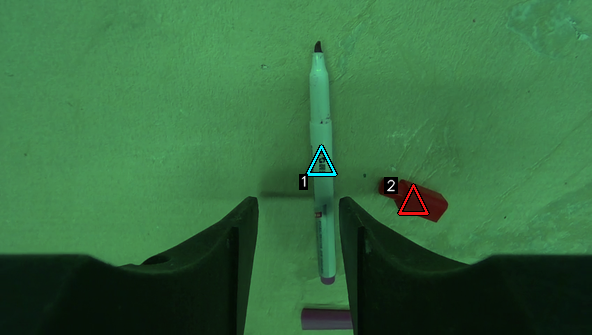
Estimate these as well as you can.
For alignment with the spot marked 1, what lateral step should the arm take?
Right: 0.4 inches
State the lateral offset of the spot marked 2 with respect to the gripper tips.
Right: 2.2 inches
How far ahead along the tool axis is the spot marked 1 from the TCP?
0.5 inches
